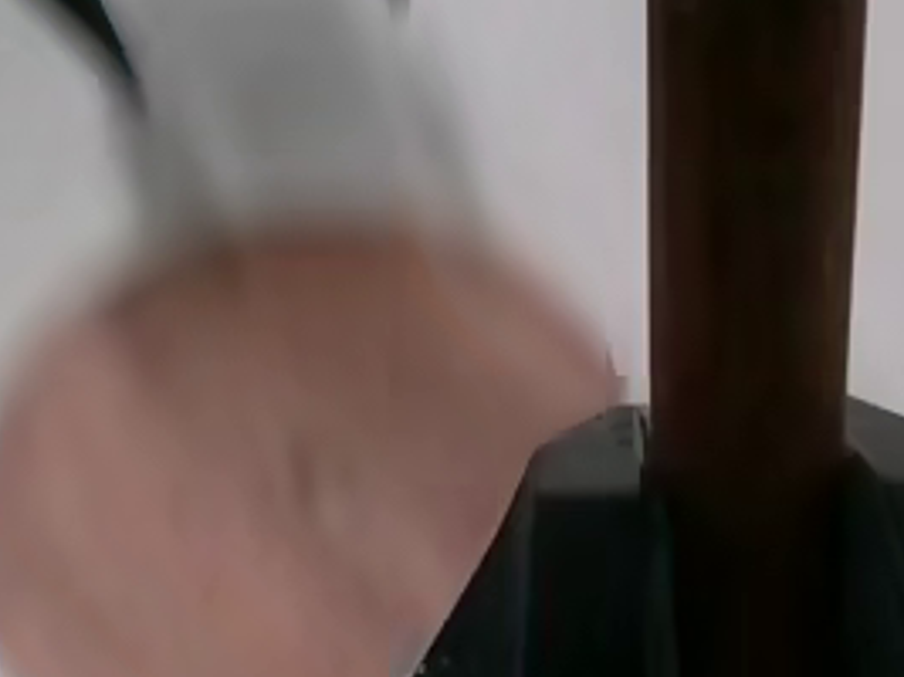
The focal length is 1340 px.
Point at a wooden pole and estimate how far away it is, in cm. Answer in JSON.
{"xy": [766, 18], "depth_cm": 7.3}
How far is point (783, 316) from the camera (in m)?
0.08
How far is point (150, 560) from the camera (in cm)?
26.5
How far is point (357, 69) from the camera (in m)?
0.36
